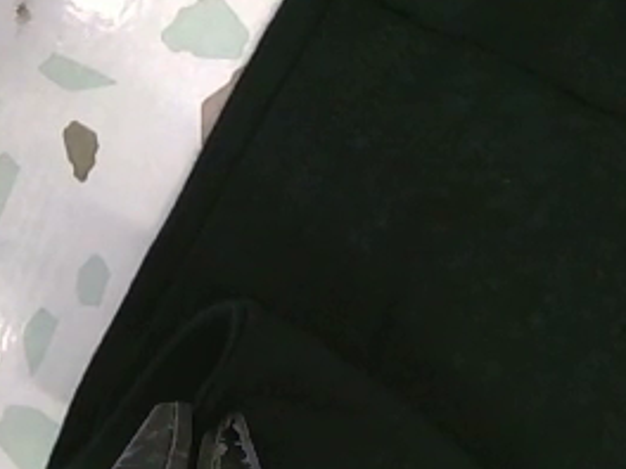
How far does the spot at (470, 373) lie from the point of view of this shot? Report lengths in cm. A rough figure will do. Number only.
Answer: 22
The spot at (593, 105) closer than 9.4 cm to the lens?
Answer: no
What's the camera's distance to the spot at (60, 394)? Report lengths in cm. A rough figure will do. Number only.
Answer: 21
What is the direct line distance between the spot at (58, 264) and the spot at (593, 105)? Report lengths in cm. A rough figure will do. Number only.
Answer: 12
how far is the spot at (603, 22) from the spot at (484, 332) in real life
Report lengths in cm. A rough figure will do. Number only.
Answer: 7
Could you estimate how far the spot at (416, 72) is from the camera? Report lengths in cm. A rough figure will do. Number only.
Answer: 20
